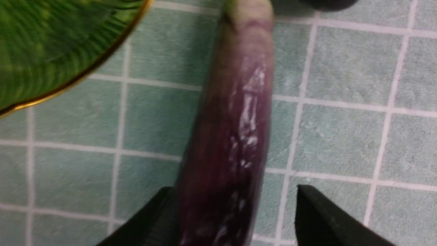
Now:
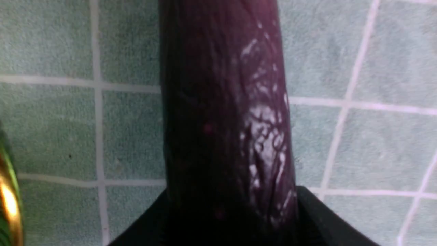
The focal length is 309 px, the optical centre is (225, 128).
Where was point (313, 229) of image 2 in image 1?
on the gripper
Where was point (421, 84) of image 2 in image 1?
out of view
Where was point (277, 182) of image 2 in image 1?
moved
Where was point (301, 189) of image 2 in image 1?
on the gripper
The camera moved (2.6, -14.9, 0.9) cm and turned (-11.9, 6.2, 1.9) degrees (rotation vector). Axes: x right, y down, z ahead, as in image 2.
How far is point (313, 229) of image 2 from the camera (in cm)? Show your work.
In image 1: it moves with the camera, so can't triangulate
Estimated depth ≈ 8.6 cm
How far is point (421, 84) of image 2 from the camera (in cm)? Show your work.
In image 1: out of view, so can't triangulate
Estimated depth ≈ 11.7 cm
